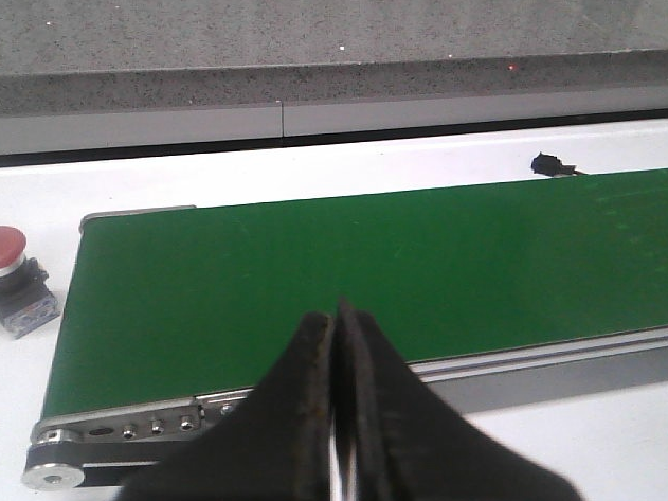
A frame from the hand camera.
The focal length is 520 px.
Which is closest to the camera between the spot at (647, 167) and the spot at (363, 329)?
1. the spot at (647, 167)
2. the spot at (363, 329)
2. the spot at (363, 329)
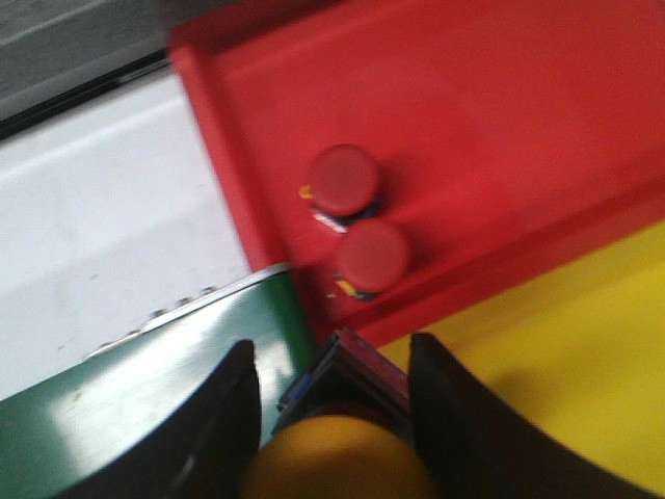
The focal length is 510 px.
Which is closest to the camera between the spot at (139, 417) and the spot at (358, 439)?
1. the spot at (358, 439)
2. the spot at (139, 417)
1. the spot at (358, 439)
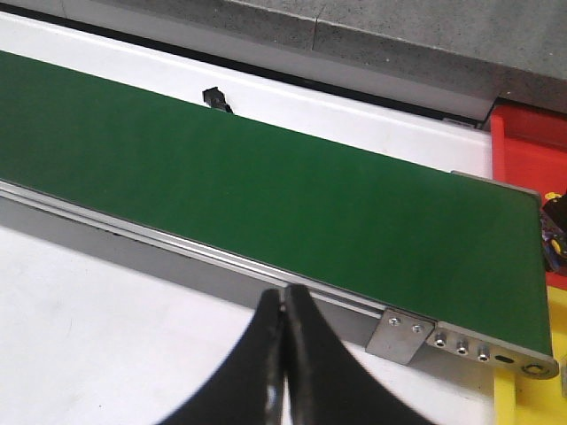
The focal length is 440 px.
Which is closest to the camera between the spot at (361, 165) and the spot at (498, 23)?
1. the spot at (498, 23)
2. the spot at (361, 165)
2. the spot at (361, 165)
